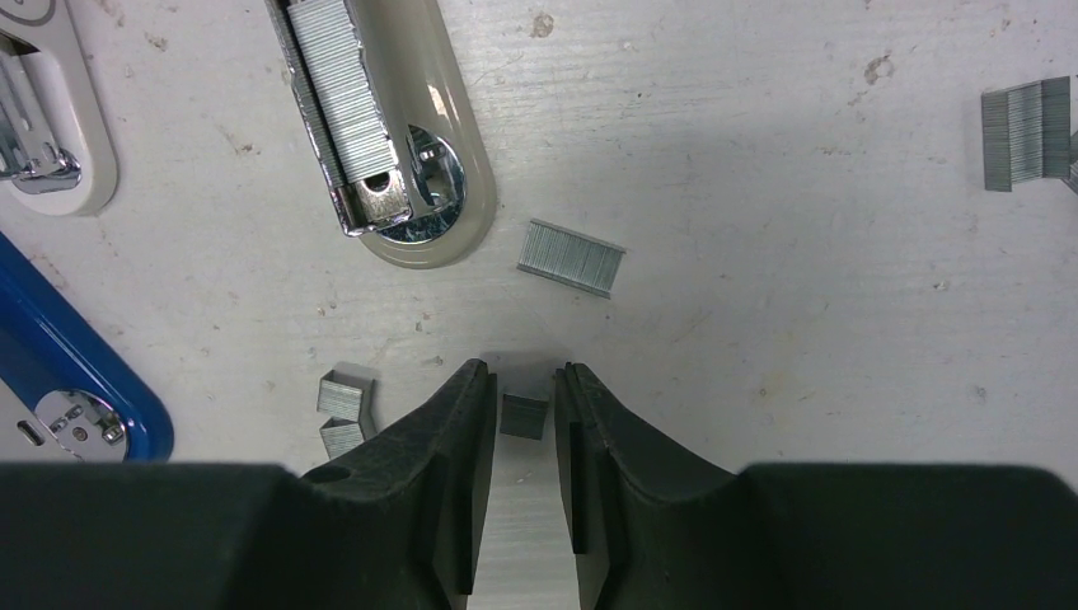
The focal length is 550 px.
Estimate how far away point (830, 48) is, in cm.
12.5
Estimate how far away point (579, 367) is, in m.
0.136
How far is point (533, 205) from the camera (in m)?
0.140
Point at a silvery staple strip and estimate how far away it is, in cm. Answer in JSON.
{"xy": [1023, 111], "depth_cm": 12.4}
